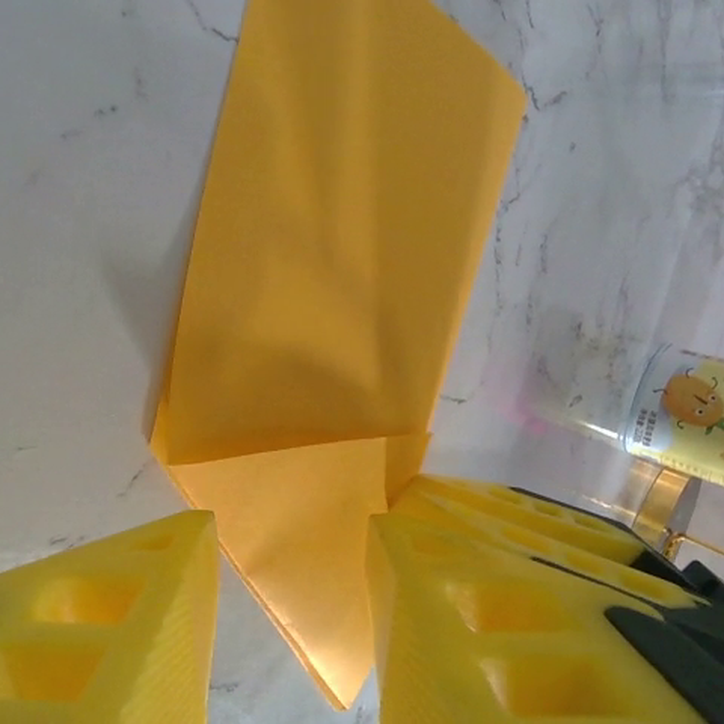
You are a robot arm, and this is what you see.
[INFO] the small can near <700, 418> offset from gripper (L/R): right 0.231 metres
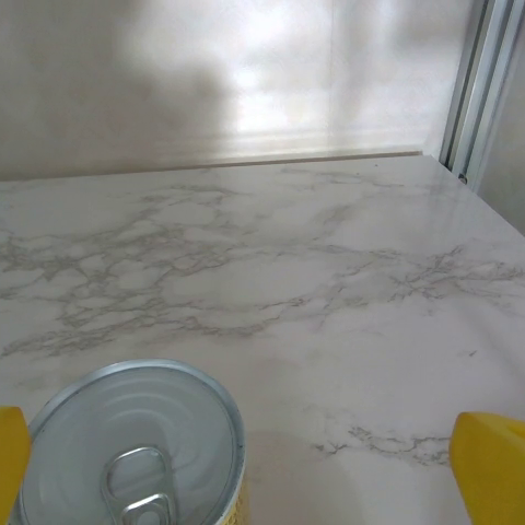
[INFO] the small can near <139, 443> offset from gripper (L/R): left 0.032 metres
